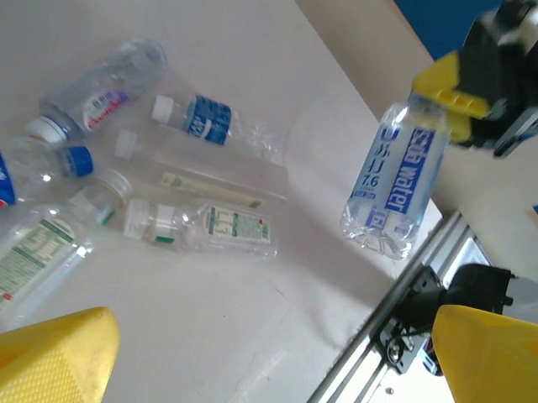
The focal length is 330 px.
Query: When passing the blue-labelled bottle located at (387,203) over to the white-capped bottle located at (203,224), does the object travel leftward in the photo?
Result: Yes
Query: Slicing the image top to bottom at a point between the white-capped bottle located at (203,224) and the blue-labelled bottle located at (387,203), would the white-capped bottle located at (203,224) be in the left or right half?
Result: Left
